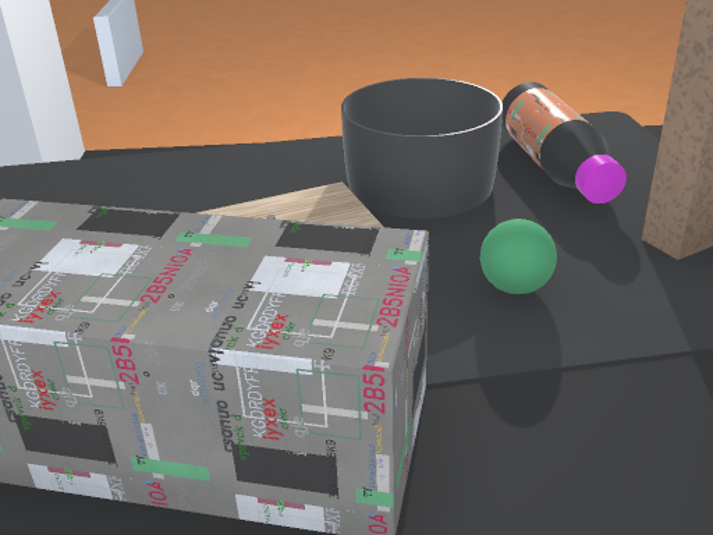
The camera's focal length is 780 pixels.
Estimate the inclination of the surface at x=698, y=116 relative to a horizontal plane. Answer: 90°
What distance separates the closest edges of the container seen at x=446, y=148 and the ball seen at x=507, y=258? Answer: 3 inches
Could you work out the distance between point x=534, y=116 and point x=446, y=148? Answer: 4 inches
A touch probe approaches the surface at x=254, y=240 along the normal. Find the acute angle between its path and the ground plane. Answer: 90°
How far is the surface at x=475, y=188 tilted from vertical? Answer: 5°
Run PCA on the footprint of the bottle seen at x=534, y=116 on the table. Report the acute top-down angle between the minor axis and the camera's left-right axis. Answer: 10°
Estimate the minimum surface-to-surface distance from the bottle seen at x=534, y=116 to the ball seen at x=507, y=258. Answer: 3 inches
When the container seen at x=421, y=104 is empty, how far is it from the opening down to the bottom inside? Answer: 2 inches
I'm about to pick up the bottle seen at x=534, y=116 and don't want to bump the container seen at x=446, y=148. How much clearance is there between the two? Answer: 1 inch
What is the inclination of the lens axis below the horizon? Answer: 33°
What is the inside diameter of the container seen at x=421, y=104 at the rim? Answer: 4 inches
